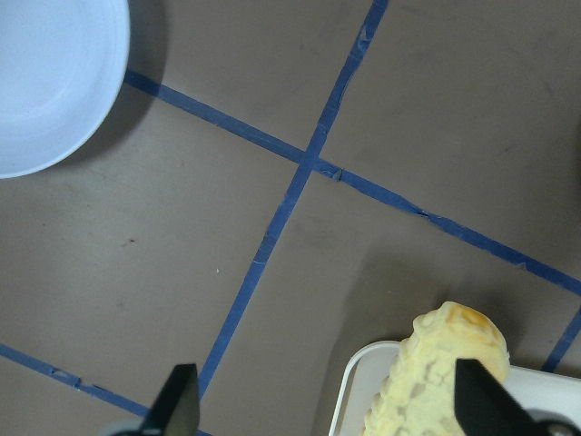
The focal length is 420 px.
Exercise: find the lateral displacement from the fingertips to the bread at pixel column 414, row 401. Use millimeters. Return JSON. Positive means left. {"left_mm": -68}
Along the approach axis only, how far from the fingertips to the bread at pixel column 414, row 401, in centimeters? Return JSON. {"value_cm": 11.0}
